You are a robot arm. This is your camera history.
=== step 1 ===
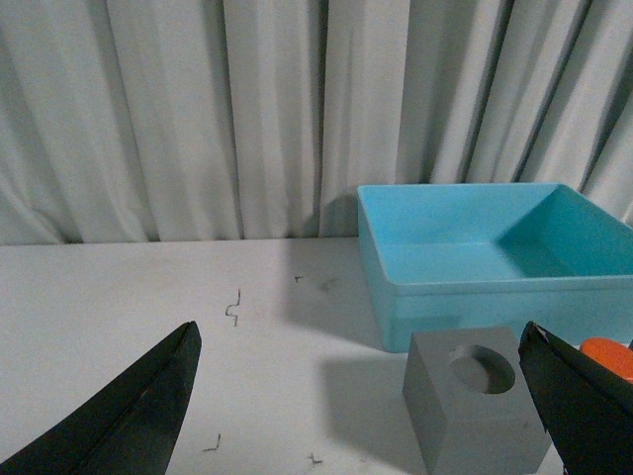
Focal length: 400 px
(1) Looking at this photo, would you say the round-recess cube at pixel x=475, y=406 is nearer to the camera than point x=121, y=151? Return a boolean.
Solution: True
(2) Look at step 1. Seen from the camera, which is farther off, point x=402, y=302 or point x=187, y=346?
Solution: Point x=402, y=302.
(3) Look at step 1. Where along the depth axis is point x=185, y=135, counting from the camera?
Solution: 52.0cm.
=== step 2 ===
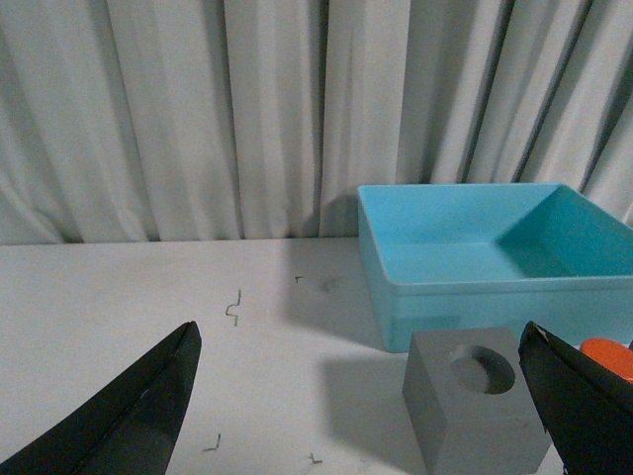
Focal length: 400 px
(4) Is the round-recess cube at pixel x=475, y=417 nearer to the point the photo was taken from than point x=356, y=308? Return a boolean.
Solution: True
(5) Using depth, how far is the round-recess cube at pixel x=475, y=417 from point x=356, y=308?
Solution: 23.5cm.
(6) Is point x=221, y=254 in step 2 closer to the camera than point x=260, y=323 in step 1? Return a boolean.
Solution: False
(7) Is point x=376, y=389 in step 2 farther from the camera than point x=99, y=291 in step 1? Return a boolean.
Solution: False
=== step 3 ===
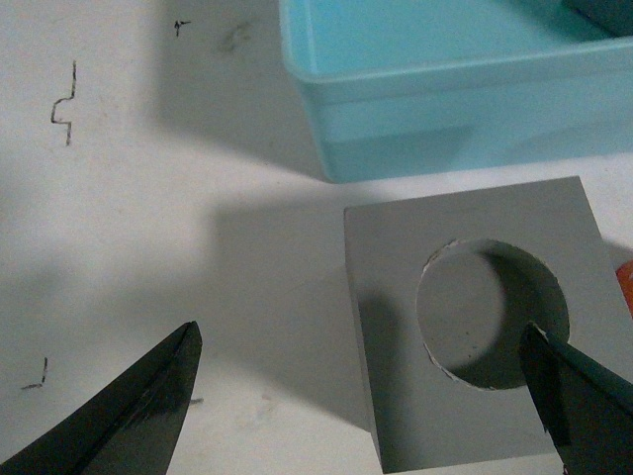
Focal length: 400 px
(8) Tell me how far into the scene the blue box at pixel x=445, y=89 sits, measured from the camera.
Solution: 14.8cm.
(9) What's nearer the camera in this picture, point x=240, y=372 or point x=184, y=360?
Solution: Point x=184, y=360.
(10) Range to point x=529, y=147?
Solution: 20.8cm.
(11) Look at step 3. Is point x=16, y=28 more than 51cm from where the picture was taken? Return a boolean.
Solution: False
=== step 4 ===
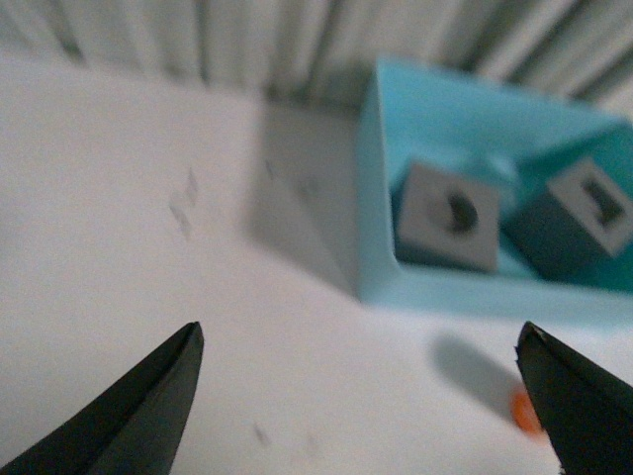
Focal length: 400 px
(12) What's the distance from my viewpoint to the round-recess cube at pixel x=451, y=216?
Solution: 37.1cm.
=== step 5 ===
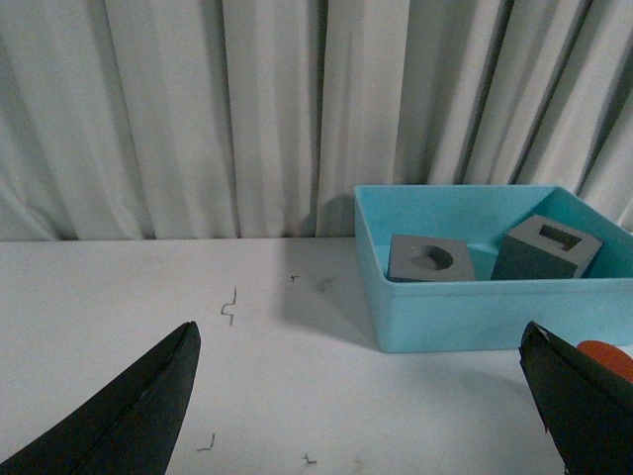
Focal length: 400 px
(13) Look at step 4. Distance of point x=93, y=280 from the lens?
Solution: 35.0cm.
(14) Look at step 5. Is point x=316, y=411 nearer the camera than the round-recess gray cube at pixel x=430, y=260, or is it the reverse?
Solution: Point x=316, y=411.
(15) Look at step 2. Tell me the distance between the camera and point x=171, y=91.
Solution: 48.3cm.
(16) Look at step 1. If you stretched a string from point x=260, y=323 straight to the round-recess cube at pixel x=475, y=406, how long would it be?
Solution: 26.5cm.
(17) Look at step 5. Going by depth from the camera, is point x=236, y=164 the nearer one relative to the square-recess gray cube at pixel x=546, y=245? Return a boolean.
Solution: False
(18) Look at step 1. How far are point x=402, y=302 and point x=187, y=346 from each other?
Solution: 31.2cm.
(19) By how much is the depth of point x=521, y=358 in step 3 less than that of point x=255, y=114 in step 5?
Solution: 40.5cm.
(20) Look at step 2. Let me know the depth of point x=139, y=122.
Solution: 50.7cm.
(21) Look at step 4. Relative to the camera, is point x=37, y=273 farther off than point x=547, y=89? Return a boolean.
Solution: False
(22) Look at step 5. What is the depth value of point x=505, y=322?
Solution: 40.7cm.
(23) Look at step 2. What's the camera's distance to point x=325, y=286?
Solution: 53.3cm.
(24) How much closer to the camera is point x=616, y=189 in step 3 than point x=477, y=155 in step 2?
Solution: 35.9cm.
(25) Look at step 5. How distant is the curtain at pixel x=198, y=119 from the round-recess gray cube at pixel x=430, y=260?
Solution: 34.6cm.
